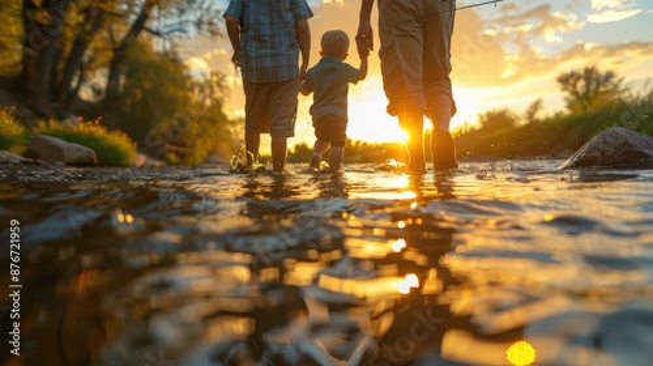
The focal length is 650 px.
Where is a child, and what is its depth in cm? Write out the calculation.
Position in the image: (332, 96)
Endpoints: (329, 169), (337, 30)
Size in the image = √((337 - 329)² + (169 - 30)²) = 139 px
Actual size ≈ 77.4 cm
Depth = focal length × actual size / size in the image = 650 × 77.4 / 139 = 361.9 cm
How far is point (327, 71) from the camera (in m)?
3.603
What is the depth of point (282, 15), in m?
3.253
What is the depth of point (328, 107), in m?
3.595
